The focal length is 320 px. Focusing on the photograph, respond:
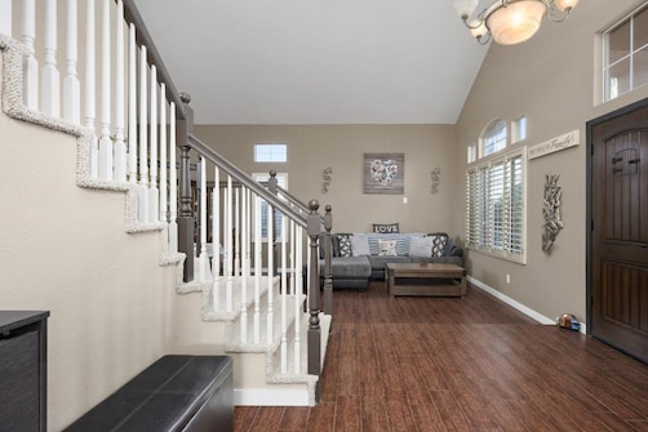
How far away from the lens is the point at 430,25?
4.79 meters

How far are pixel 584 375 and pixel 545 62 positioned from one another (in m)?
3.30

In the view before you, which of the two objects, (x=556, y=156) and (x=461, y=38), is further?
(x=461, y=38)

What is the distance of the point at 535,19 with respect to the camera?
2.23 meters

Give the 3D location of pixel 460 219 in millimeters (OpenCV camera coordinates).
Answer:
(2867, 84, 6382)

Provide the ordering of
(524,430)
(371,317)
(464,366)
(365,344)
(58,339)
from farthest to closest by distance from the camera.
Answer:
(371,317) > (365,344) > (464,366) > (524,430) > (58,339)

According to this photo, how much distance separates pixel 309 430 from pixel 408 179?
19.1 feet

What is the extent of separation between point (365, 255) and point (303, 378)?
4.24 metres

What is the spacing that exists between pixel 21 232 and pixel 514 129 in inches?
194

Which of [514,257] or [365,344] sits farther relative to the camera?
[514,257]

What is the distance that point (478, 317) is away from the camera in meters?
3.71

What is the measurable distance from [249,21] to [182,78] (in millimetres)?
1854

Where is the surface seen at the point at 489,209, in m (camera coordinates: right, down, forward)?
(2.68, -0.10, 4.87)

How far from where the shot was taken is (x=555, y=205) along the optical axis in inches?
129

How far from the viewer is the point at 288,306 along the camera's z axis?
273 centimetres

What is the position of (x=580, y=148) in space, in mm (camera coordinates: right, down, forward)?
(2558, -666, 2938)

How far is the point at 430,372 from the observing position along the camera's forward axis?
2.33 m

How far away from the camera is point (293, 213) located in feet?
6.48

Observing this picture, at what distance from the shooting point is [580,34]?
2931 millimetres

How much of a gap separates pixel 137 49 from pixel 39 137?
99 centimetres

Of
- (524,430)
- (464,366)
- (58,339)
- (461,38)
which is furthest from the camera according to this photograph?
(461,38)

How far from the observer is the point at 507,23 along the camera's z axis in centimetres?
227
